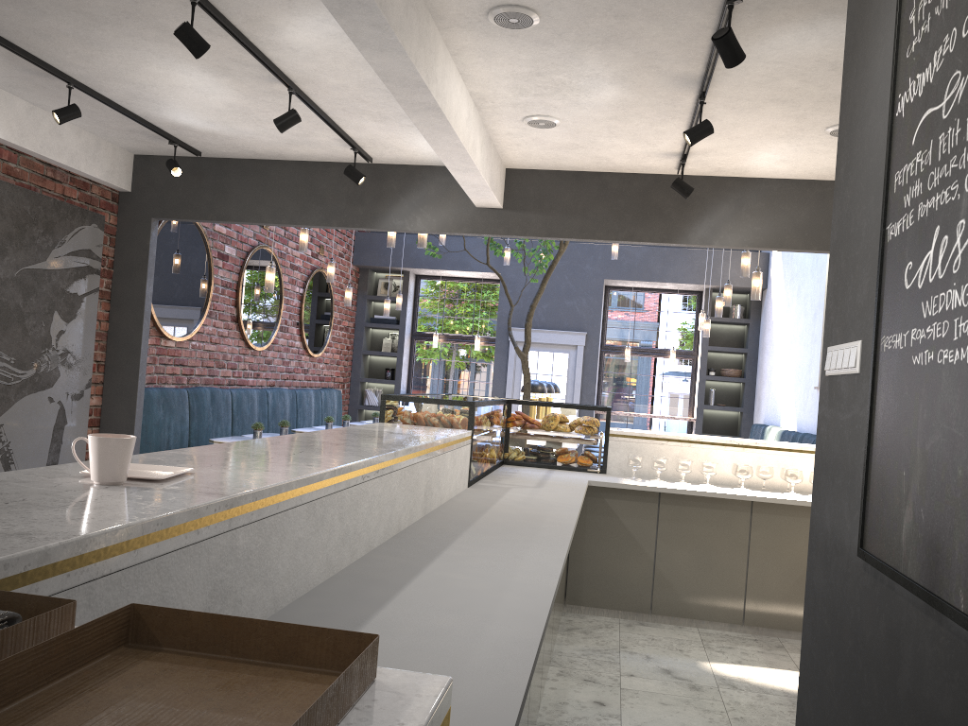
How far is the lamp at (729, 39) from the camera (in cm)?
327.9
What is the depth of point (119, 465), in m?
1.728
